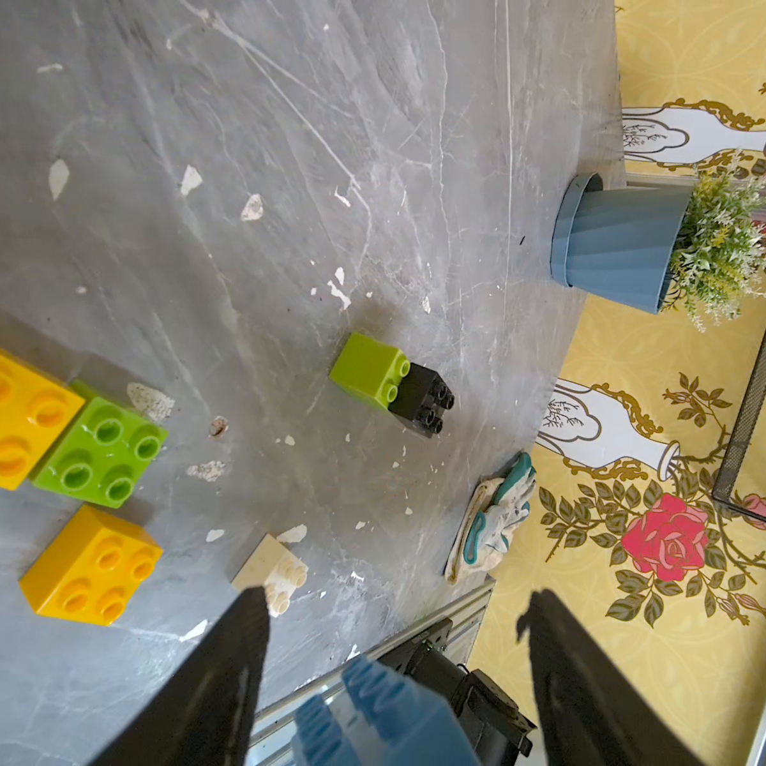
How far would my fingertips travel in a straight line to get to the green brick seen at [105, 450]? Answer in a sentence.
The gap between the jaw tips and the green brick seen at [105, 450] is about 0.117 m.
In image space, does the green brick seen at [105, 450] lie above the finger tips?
Yes.
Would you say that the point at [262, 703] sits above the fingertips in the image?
No.
